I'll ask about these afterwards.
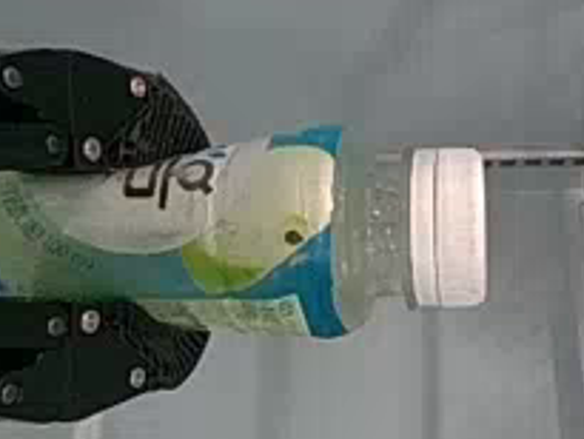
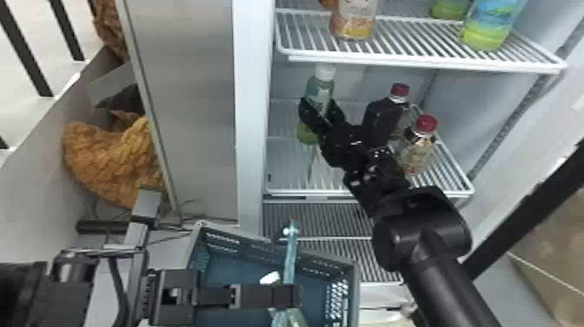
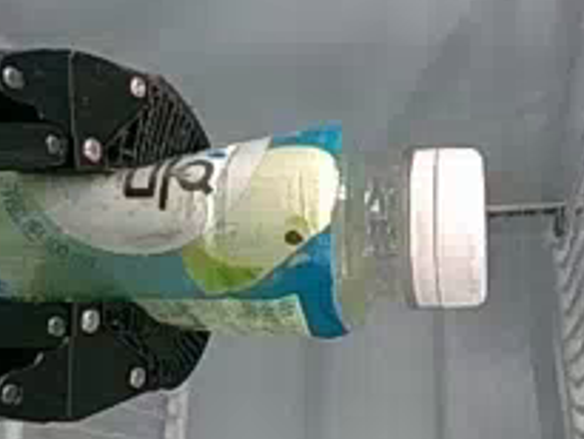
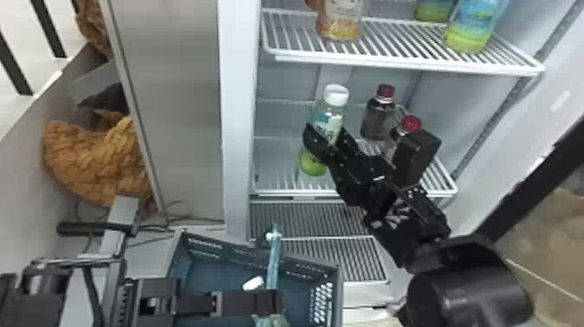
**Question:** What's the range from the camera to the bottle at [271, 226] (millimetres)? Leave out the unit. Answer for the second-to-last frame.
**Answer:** 147

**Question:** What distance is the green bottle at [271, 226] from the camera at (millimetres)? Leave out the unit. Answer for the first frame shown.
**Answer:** 145

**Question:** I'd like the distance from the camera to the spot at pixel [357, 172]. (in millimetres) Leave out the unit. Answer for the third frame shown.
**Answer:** 154

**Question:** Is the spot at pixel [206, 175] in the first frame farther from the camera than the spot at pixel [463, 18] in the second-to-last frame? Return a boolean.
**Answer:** false

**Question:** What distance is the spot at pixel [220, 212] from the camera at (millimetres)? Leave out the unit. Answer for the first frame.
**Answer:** 149

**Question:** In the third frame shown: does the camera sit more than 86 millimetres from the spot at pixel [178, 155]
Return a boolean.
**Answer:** true

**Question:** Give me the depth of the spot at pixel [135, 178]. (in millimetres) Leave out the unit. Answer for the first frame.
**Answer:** 158

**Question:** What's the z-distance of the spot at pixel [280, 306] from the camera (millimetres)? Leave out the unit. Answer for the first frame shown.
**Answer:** 148

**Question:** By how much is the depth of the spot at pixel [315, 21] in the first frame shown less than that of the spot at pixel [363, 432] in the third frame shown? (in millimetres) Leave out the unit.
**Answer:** 187

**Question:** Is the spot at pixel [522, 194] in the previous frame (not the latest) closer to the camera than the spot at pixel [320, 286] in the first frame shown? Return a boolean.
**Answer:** false

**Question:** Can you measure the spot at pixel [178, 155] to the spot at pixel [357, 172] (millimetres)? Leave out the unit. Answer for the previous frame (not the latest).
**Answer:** 54

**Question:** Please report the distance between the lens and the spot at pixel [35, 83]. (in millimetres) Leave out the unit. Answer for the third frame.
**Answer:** 140

